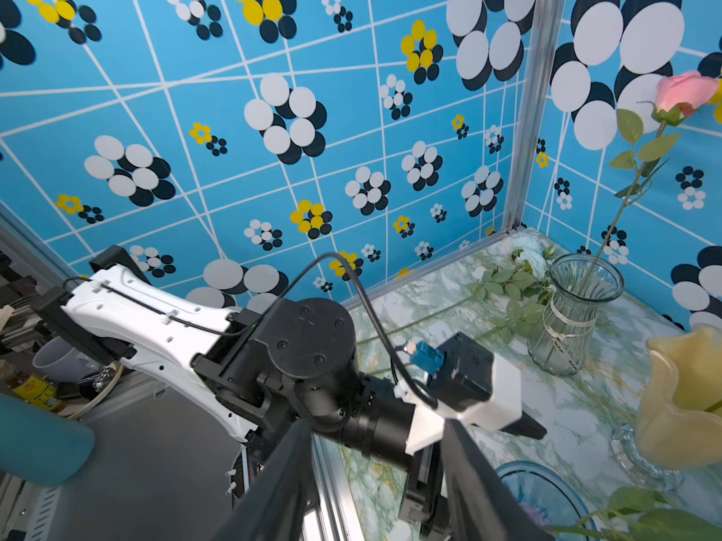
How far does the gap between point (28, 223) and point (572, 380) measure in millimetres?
960

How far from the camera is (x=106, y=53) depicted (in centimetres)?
41.3

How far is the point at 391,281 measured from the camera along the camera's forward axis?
81.2cm

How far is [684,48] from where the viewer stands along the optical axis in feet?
1.442

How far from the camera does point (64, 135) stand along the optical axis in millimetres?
445

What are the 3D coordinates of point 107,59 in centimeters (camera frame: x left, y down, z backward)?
(34.7, -26.9, -41.7)

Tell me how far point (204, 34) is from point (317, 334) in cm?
46.9

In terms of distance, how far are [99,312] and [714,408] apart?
70.5 centimetres

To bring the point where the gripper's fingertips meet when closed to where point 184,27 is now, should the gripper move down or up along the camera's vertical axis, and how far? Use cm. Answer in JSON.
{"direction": "up", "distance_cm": 36.8}

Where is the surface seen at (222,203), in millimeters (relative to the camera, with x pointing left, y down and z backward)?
(262, -121, -579)

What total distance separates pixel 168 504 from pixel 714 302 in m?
1.003

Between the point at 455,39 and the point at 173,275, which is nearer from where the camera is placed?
the point at 455,39

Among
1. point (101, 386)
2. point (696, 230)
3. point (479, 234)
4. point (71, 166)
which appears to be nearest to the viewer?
point (71, 166)

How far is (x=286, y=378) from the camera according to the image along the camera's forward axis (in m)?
0.206

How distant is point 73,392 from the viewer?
69.3 cm

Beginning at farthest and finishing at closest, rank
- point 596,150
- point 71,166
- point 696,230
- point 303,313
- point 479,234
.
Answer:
1. point 479,234
2. point 596,150
3. point 696,230
4. point 71,166
5. point 303,313

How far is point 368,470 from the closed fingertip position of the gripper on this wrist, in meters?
0.500

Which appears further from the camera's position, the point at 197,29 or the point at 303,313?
the point at 197,29

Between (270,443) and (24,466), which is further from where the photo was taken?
(24,466)

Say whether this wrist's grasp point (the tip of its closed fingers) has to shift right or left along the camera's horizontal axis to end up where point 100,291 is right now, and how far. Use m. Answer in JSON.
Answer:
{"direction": "left", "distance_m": 0.265}

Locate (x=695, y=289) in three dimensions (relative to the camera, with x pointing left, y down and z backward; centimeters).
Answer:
(-61.0, 3.2, -53.5)

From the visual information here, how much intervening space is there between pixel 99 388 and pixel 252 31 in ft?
2.469

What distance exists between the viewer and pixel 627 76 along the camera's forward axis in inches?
20.49

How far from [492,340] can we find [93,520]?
789mm

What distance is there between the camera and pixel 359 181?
0.660m

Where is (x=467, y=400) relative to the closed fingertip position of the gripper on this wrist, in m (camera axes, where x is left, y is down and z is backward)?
(-0.058, 0.020, -0.075)

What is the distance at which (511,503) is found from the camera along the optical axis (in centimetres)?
6.3
